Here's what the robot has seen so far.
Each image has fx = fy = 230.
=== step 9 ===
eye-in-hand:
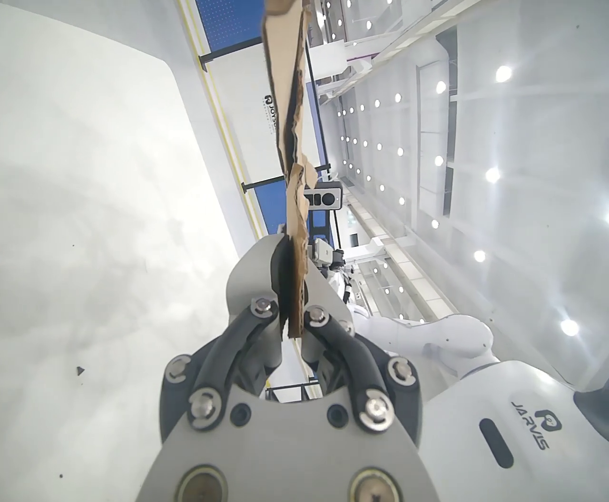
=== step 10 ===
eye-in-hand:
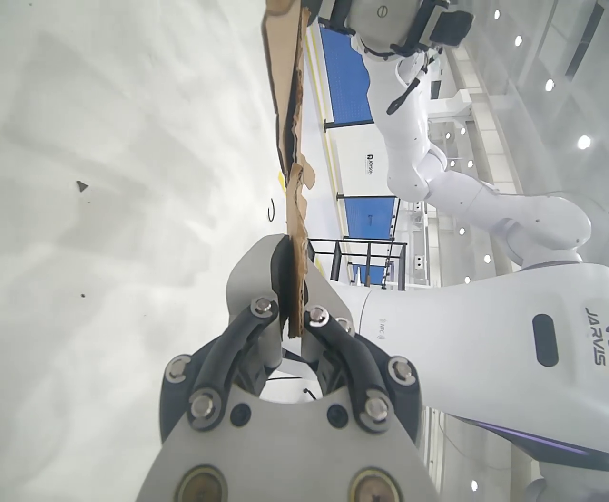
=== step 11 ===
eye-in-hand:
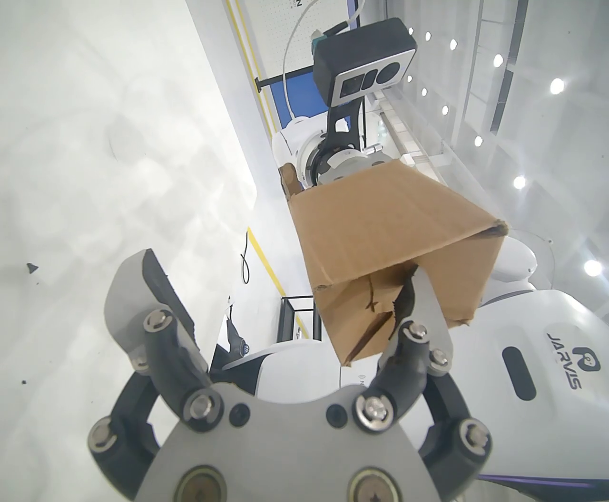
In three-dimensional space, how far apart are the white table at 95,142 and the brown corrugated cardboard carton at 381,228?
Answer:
0.9 ft
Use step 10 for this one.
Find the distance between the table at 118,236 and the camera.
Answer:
0.6 ft
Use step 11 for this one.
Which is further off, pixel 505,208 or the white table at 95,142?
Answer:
pixel 505,208
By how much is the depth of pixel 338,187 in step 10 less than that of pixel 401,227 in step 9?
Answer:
6.9 ft
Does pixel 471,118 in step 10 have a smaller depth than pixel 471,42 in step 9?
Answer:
no
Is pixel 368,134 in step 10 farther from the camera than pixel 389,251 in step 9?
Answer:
no
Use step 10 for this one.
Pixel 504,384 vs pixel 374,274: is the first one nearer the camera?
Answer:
yes
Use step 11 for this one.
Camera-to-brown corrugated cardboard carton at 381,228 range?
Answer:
0.3 ft
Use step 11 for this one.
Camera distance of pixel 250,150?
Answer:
7.3 ft
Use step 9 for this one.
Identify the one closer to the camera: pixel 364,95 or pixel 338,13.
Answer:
pixel 338,13
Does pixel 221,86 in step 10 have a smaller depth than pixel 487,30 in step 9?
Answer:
yes
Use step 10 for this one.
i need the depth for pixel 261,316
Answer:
0.3 ft
